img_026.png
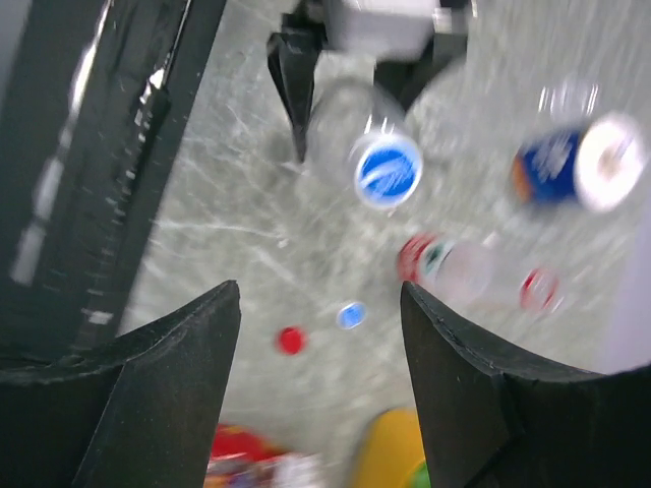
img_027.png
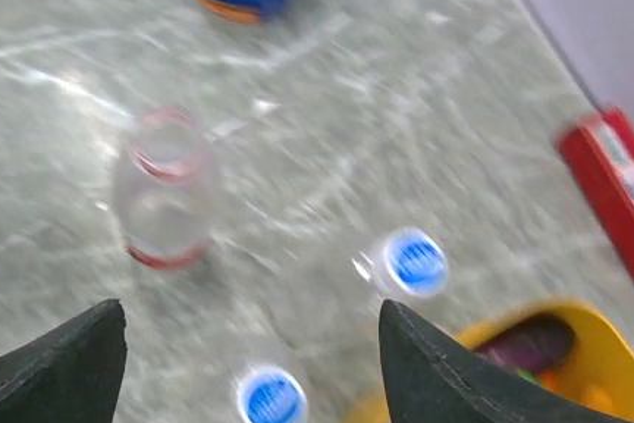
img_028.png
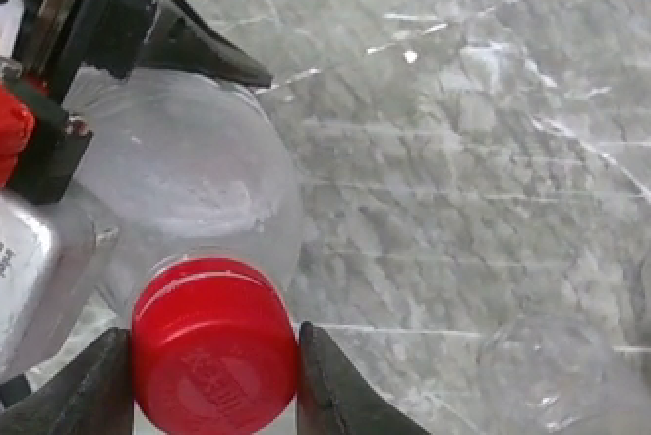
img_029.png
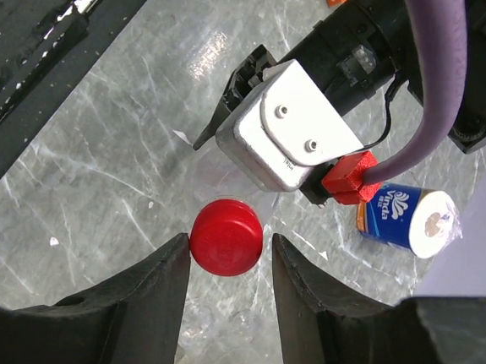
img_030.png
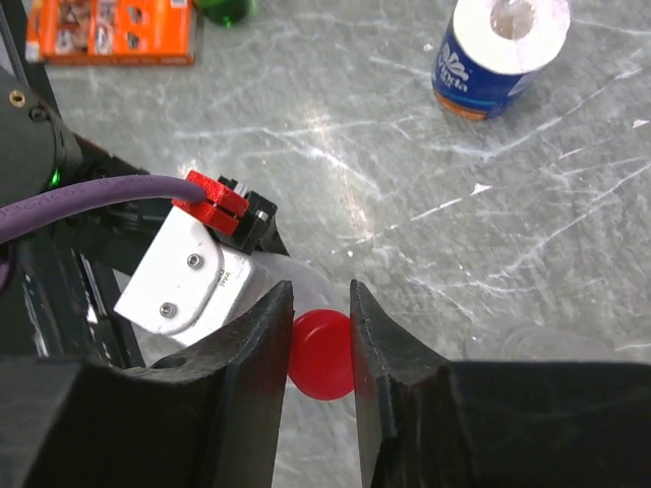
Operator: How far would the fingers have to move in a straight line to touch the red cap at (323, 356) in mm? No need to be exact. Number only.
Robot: 23
